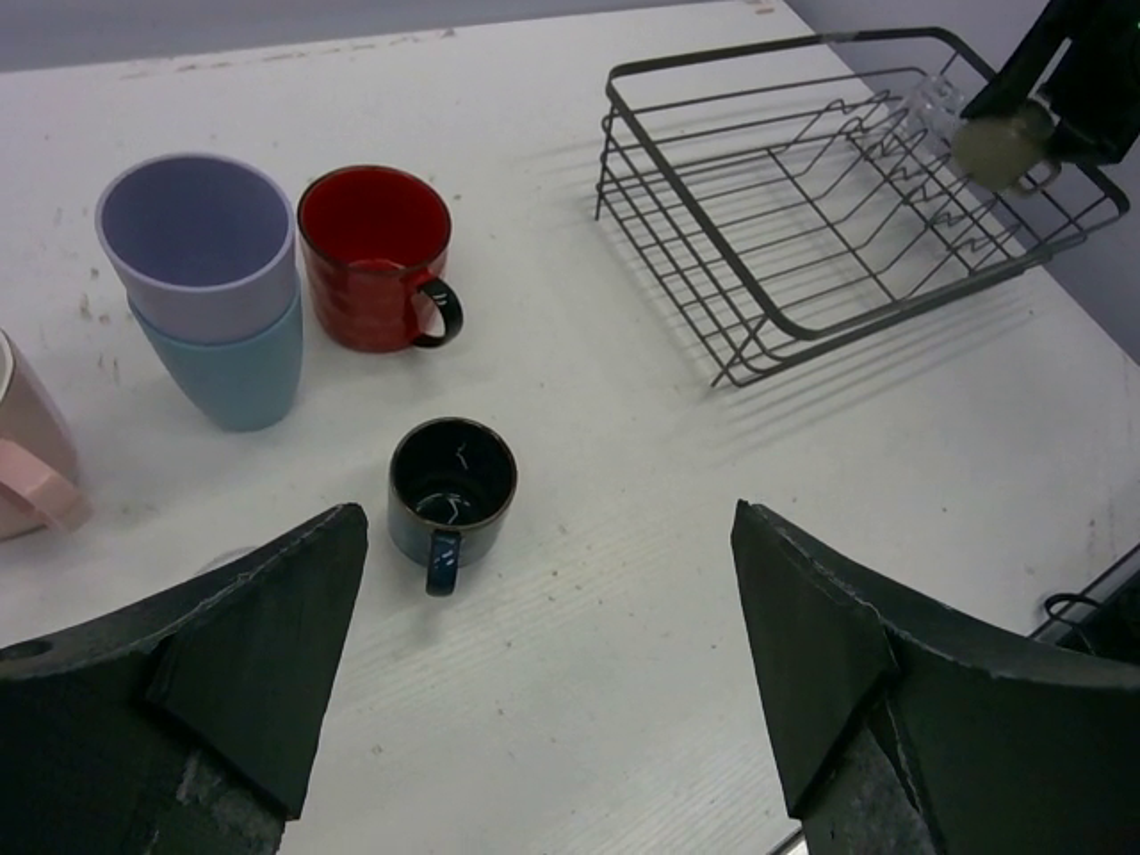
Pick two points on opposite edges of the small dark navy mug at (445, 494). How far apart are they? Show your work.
Real size ≈ 8.3 cm
Opposite edges: (418, 562), (474, 423)
Apparent size = √((474 − 418)² + (562 − 423)²) = 150 px
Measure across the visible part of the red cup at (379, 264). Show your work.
Real size ≈ 11.4 cm
Opposite edges: (367, 166), (390, 350)
Apparent size = √((390 − 367)² + (350 − 166)²) = 185 px
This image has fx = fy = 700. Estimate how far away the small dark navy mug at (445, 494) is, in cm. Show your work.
Depth = focal length × real size / apparent size = 700 × 8.3 / 150 = 38.7 cm
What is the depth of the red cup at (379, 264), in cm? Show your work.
Depth = focal length × real size / apparent size = 700 × 11.4 / 185 = 43.1 cm
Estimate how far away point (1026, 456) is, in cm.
56.3
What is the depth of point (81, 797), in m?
0.063
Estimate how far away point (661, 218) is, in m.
0.593
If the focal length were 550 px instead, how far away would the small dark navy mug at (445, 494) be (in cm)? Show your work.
Depth = focal length × real size / apparent size = 550 × 8.3 / 150 = 30.4 cm
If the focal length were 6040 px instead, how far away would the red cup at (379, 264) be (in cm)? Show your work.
Depth = focal length × real size / apparent size = 6040 × 11.4 / 185 = 372.2 cm
